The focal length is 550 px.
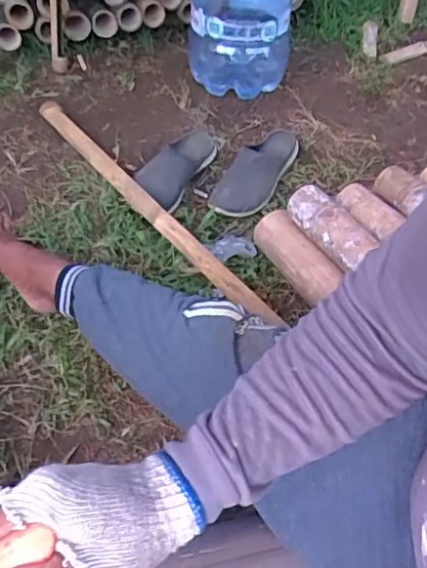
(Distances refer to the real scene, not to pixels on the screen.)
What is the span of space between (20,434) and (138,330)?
20.9cm

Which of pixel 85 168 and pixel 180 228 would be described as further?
pixel 85 168

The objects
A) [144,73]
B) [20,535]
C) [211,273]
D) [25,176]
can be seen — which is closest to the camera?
[20,535]

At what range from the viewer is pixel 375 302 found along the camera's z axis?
0.359 m

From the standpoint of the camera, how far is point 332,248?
0.855 m

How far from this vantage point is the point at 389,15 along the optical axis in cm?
175.4

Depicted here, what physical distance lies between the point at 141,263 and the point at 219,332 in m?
0.453

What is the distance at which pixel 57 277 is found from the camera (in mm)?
855

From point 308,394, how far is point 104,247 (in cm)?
76.1

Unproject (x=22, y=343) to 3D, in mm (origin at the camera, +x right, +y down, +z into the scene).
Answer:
(-286, 90, 839)

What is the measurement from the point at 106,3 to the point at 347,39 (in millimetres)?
704

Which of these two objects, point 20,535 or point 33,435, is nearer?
point 20,535

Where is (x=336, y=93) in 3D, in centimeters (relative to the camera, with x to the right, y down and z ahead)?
(33.6, -51.6, 147.5)

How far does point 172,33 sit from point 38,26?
38.1cm

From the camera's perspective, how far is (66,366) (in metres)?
0.798

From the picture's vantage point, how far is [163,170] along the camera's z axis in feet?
3.866

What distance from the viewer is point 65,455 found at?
701 mm

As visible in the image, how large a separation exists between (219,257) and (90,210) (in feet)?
0.956

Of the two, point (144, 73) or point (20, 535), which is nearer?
point (20, 535)

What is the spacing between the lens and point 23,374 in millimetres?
799

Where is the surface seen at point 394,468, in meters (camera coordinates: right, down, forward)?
(0.156, 0.159, 0.457)

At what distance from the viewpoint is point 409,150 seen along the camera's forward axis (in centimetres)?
131.4

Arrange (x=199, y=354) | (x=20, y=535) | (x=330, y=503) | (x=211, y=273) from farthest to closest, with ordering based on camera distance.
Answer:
(x=211, y=273), (x=199, y=354), (x=330, y=503), (x=20, y=535)
